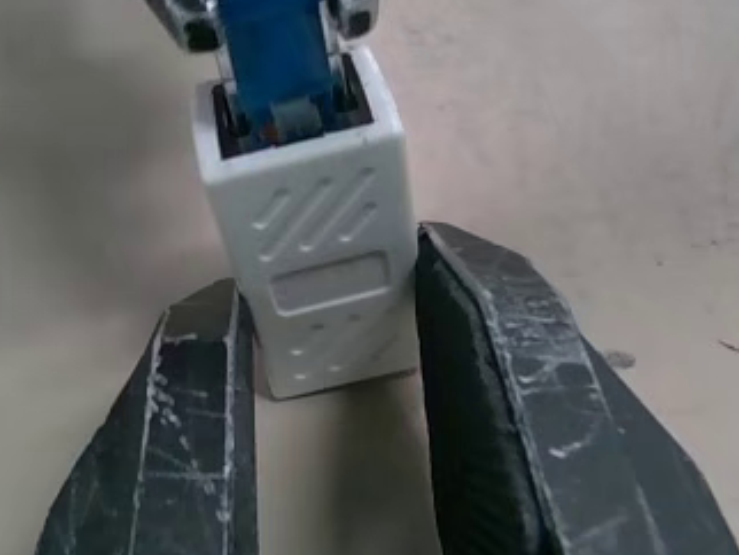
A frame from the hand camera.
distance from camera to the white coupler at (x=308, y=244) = 90 millimeters
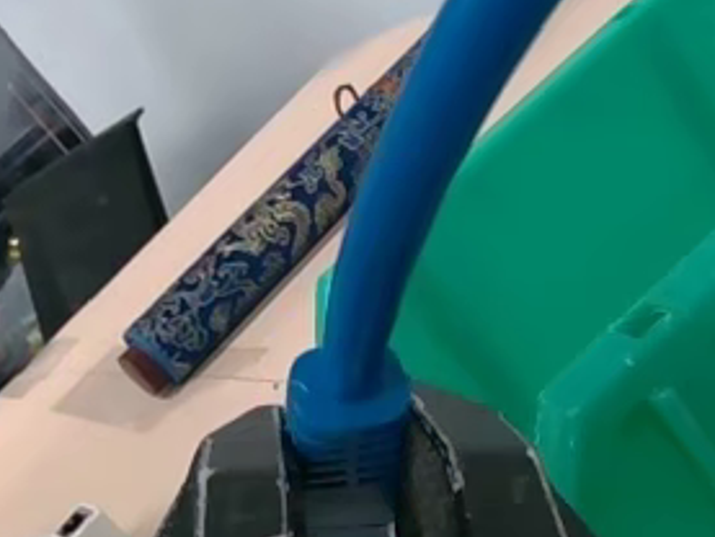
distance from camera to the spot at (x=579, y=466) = 143 millimeters
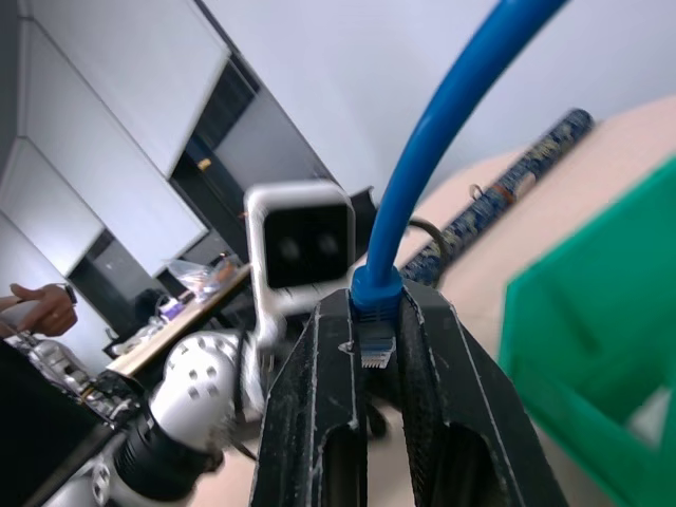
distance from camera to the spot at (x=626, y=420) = 189 millimeters
